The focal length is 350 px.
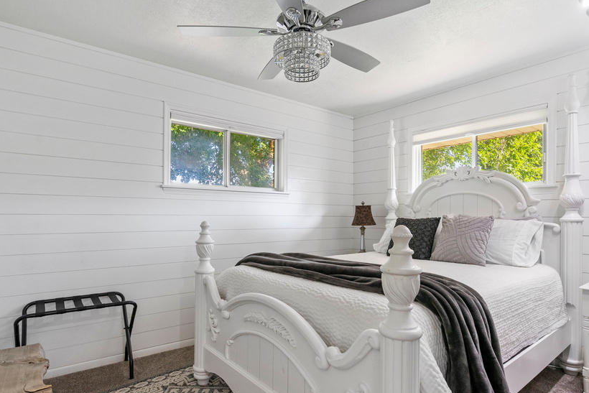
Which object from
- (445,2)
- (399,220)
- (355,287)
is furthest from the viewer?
(399,220)

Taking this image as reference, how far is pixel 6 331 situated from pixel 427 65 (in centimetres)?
378

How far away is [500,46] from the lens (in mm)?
2714

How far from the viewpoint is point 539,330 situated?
206cm

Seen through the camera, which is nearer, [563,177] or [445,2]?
[445,2]

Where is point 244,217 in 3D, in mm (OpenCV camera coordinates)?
(-504, 215, 3538)

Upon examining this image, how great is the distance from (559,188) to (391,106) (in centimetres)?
194

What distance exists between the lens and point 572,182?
2.63m

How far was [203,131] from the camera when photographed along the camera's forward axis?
343 cm

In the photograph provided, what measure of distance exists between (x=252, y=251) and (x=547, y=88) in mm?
3007

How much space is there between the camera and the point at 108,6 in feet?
7.38

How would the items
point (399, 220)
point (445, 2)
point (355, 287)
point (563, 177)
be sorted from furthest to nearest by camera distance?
point (399, 220) > point (563, 177) > point (445, 2) > point (355, 287)

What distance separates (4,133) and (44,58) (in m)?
0.61

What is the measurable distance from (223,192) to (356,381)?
2.42 metres

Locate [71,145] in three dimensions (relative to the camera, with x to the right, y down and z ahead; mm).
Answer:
(-1656, -376, 2628)

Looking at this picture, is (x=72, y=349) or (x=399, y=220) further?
(x=399, y=220)

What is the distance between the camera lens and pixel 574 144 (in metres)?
2.65

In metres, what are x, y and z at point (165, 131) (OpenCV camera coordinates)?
(-1.12, -0.56, 3.07)

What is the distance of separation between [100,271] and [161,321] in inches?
26.1

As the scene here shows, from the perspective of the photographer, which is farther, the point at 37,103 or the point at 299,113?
the point at 299,113

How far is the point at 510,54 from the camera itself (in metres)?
2.85

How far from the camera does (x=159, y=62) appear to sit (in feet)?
9.99

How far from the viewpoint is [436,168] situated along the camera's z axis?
12.5 ft
